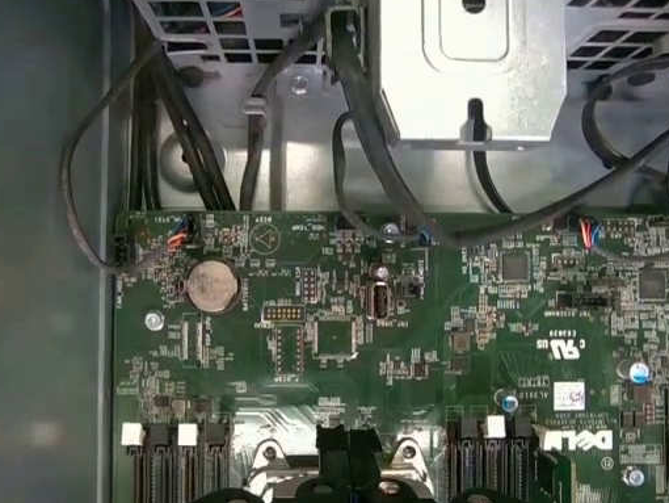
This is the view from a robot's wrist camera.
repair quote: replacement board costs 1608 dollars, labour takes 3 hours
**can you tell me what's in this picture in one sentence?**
a green dell circuit board sits inside a metal case, with a round coin battery, memory slots and dark cables around it, and black gripper fingers at the bottom edge.

**Which object, point (459, 4) or the motherboard at pixel (450, 311), has more distance to the camera?**
motherboard at pixel (450, 311)

**Given 30 cm, is point (356, 470) nearer the camera than that?**
Yes

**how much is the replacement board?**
1608 dollars

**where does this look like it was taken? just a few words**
inside an open computer case

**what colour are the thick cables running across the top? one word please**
black

